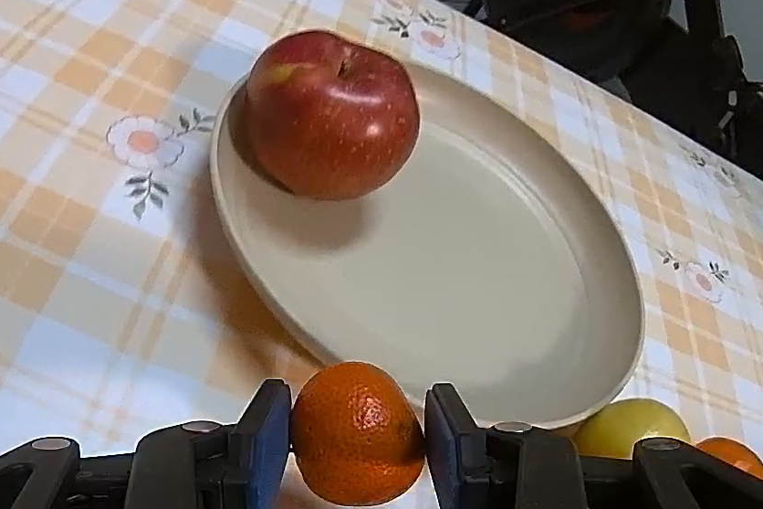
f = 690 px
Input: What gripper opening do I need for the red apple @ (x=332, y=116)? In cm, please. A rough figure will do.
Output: 7cm
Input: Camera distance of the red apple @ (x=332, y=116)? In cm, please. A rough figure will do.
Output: 23cm
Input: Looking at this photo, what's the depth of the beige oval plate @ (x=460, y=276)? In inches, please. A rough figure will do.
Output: 11in
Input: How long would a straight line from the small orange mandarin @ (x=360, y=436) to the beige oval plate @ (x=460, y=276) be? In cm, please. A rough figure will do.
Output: 15cm
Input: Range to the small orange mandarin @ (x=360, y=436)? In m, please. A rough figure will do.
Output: 0.14m
